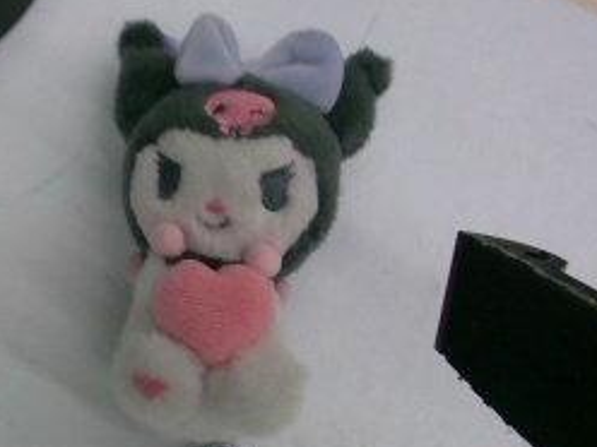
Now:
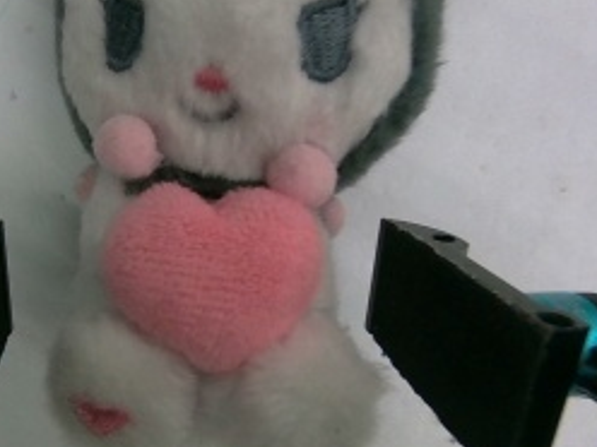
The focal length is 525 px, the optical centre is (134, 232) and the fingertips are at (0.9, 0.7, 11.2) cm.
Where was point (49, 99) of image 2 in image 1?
[105, 212]
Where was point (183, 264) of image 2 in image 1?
[200, 299]
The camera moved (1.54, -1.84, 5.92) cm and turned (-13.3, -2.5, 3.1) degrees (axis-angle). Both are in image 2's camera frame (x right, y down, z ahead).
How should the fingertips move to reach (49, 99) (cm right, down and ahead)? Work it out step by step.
Match in image 1: (105, 212)
Lens distortion: small
Without the rotation = (105, 212) rotated by (13.3, 2.5, -3.1) degrees = (123, 88)
Disparity in x = 123 - 49 = 74 px
Pixels from centre = 123 - 134 = -11 px
Depth = (focal length * move right - pixels from centre * move ahead) / disparity = (525 * 1.54 - (-11) * 5.92) / 74 = (808.5 - (-65.12)) / 74 = 873.62 / 74 = 11.8 cm
Right of the camera = (x - centre x) * depth / focal length = (49 - 134) * 11.8 / 525 = -1.9 cm
Down from the camera = (y - centre y) * depth / focal length = (99 - 232) * 11.8 / 525 = -3.0 cm
From the fingertips = (right, down, depth) - fingertips = (-1.9, -3.0, 11.8) - (0.9, 0.7, 11.2) = (-2.8, -3.7, 0.6) cm
Between the fingers? no
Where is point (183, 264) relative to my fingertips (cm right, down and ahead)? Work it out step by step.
Match in image 1: (200, 299)
Lens distortion: small
Without the rotation = (200, 299) rotated by (13.3, 2.5, -3.1) degrees = (224, 172)
Disparity in y = 172 - 264 = -92 px
Pixels from centre = 172 - 232 = -60 px
Depth = (focal length * move down - pixels from centre * move ahead) / disparity = (525 * (-1.84) - (-60) * 5.92) / (-92) = (-966 - (-355.2)) / (-92) = -610.8 / (-92) = 6.6 cm
Right of the camera = (x - centre x) * depth / focal length = (183 - 134) * 6.6 / 525 = 0.6 cm
Down from the camera = (y - centre y) * depth / focal length = (264 - 232) * 6.6 / 525 = 0.4 cm
From the fingertips = (right, down, depth) - fingertips = (0.6, 0.4, 6.6) - (0.9, 0.7, 11.2) = (-0.3, -0.3, -4.6) cm
Between the fingers? maybe
